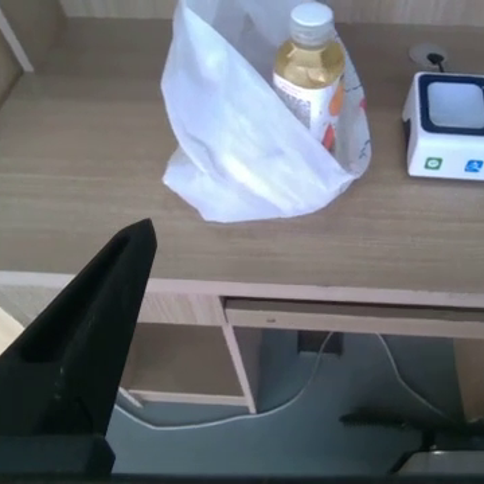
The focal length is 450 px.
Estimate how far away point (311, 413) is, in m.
1.079
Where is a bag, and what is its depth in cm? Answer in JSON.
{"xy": [252, 172], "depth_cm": 44.6}
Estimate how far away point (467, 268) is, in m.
0.458
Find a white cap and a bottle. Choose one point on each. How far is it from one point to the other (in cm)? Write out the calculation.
White cap: pixel (315, 34), depth ~ 39.2 cm
Bottle: pixel (309, 59), depth ~ 41.1 cm
Difference in the image plane ~ 1.5 cm
Depth difference = 41.1 - 39.2 = 1.9 cm
Straight-line distance = sqrt(difference in the image plane**2 + depth difference**2) = sqrt(1.5**2 + 1.9**2) = 2.4 cm
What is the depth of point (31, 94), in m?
0.612
